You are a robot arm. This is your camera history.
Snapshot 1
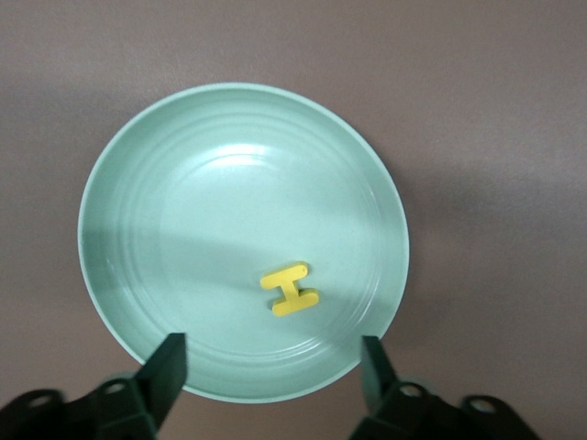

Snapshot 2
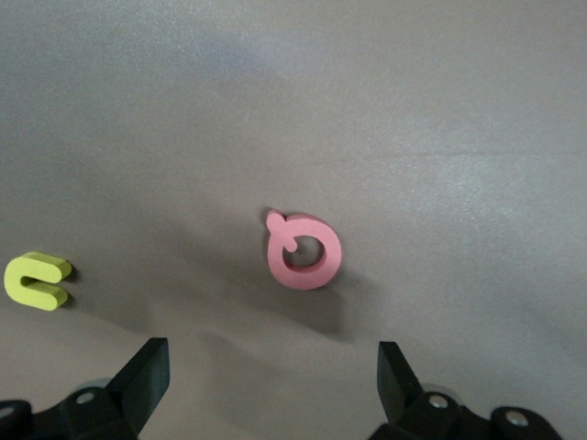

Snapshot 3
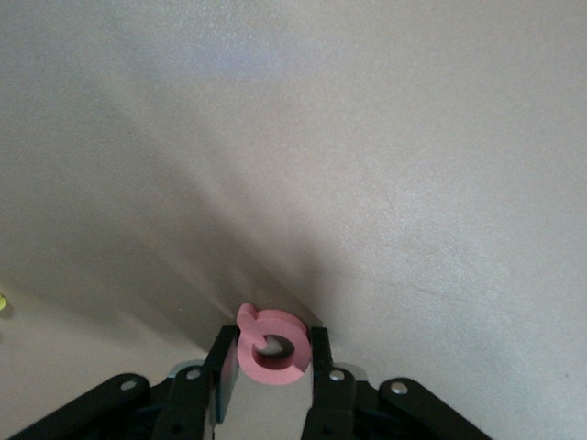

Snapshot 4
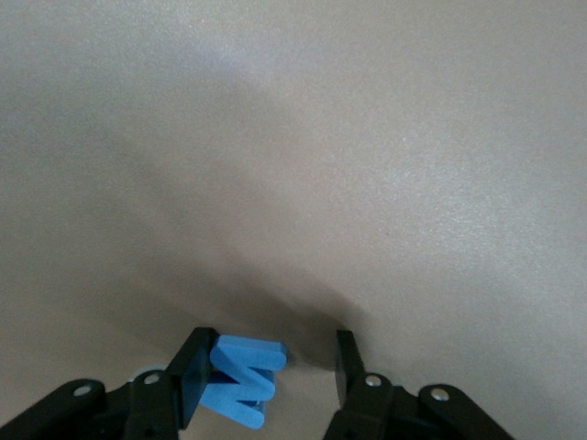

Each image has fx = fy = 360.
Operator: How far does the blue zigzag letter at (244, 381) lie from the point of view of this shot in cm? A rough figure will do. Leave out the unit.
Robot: 15
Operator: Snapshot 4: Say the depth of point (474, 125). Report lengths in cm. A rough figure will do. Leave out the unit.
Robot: 14
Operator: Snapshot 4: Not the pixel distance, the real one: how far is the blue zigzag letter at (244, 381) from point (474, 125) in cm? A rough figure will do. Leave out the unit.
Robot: 14
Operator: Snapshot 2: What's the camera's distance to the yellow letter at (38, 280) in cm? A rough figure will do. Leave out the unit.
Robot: 16
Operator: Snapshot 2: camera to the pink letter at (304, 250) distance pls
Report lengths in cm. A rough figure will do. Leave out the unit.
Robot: 16
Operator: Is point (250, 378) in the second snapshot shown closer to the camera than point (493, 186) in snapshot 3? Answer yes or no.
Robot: No
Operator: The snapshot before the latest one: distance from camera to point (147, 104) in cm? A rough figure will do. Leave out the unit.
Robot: 13
